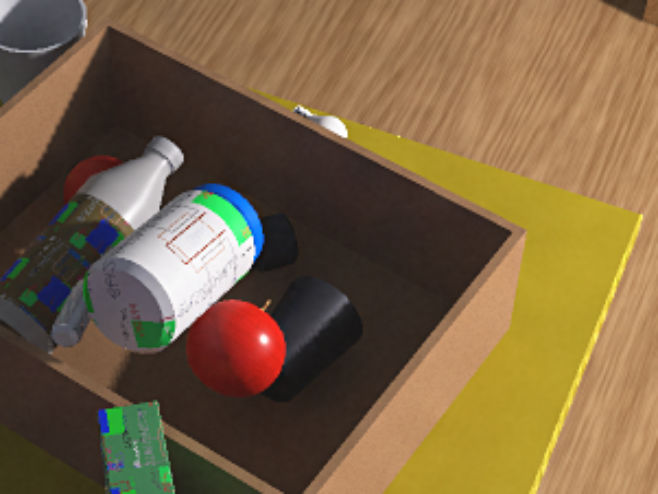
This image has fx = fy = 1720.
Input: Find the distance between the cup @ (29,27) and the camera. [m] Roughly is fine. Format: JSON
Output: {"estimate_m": 1.5}
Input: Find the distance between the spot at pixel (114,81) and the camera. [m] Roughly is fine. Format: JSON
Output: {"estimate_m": 1.5}
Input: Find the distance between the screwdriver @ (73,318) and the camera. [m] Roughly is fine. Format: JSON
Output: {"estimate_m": 1.2}
